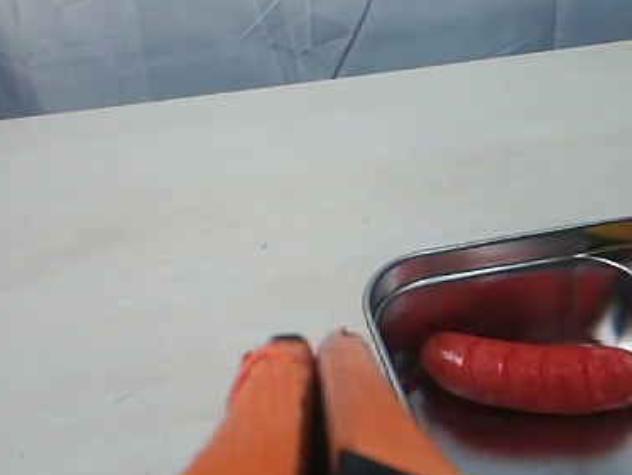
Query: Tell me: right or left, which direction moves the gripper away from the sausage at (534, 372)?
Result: left
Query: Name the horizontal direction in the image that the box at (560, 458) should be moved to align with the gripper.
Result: left
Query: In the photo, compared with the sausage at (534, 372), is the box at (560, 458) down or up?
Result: down
